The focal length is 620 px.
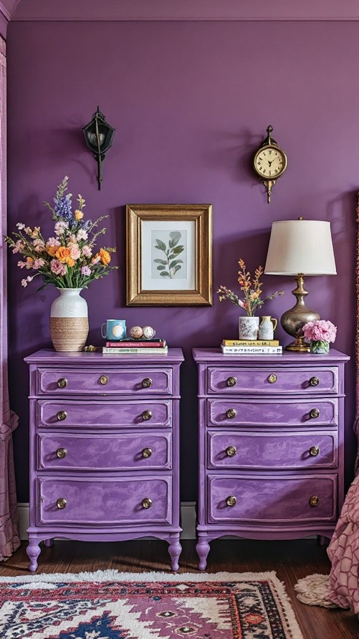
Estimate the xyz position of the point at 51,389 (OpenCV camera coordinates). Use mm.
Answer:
(-613, 333, 2945)

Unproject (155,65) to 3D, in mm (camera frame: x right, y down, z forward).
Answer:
(-131, -1391, 3367)

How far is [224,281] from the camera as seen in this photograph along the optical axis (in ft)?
11.2

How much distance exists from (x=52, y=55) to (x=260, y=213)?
1.44 meters

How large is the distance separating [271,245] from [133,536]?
161cm

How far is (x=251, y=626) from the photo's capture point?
2.44 meters

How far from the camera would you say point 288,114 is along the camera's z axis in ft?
11.1

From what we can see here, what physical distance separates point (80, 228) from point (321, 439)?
1.60m

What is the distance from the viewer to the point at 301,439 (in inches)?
116

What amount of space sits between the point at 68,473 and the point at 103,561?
1.64 feet

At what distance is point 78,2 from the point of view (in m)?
3.34

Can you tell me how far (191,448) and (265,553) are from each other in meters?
0.67

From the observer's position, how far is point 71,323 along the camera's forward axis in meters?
3.11

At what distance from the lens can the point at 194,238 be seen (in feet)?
11.1

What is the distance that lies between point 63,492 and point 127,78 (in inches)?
86.9

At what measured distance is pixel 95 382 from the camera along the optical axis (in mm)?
2938

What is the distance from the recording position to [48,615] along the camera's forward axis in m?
2.54

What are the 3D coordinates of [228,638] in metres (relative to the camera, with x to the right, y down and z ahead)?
(0.19, 1.23, 2.37)
